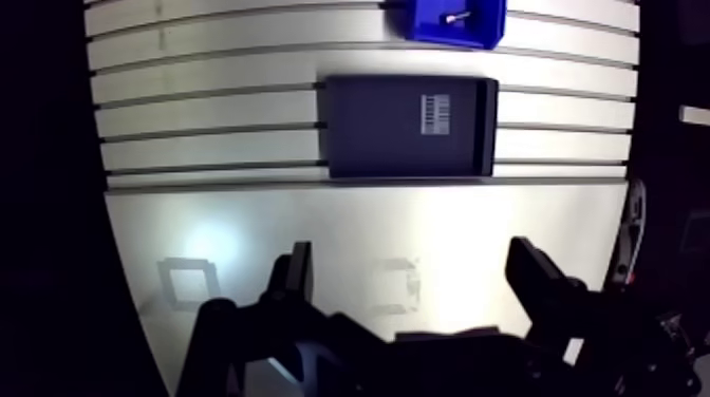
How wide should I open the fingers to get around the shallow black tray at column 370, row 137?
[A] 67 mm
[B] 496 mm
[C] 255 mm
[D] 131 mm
D
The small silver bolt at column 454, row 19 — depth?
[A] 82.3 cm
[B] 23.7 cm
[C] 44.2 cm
C
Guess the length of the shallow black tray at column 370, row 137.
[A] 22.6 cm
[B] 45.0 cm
A
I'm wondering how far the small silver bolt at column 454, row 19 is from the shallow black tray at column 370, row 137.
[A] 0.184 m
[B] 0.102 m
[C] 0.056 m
A
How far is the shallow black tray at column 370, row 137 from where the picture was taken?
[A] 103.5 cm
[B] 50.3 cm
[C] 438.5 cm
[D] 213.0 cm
B
